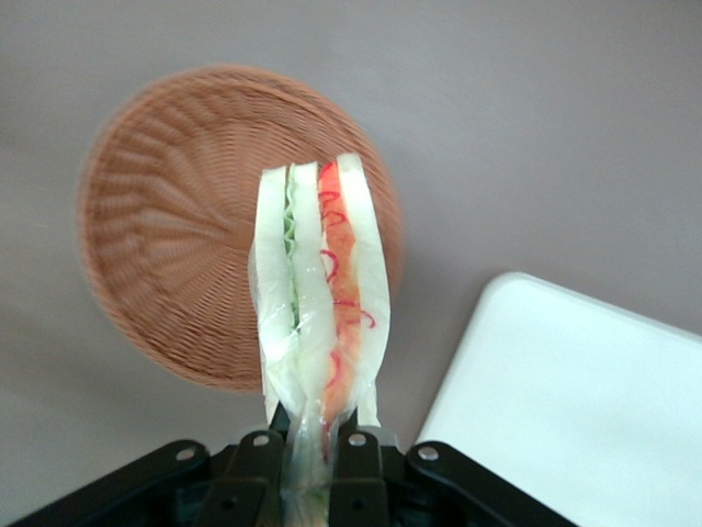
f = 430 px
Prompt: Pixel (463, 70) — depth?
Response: I'd estimate 38.9 centimeters.

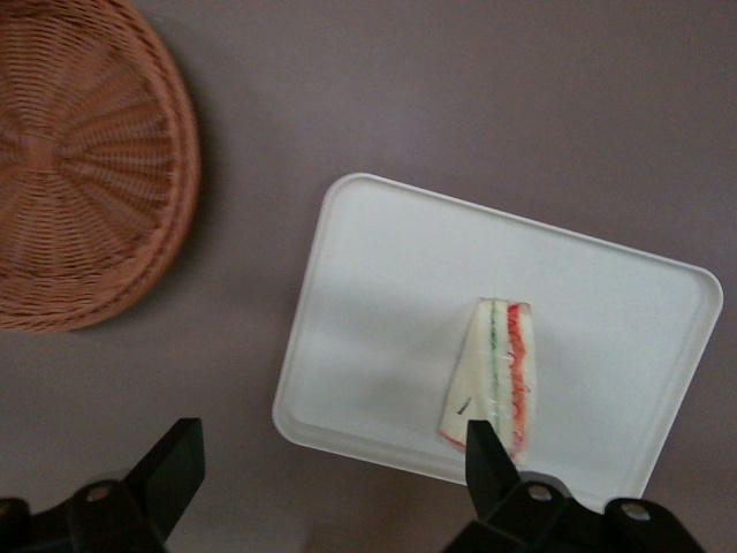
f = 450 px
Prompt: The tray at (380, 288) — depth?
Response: I'd estimate 41.2 centimeters.

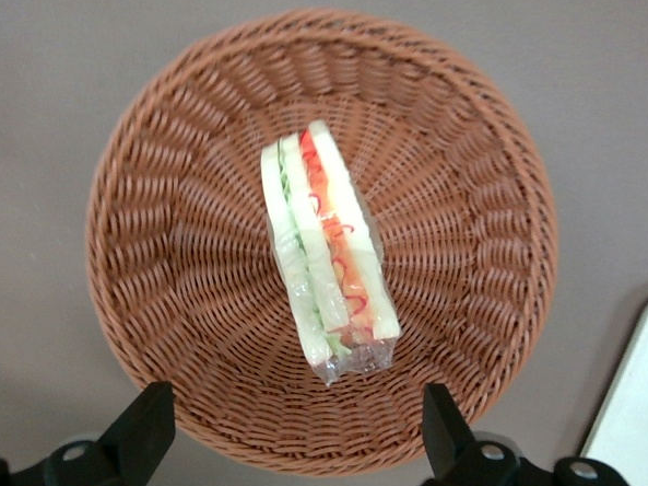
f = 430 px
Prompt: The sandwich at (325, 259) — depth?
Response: I'd estimate 20.7 centimeters.

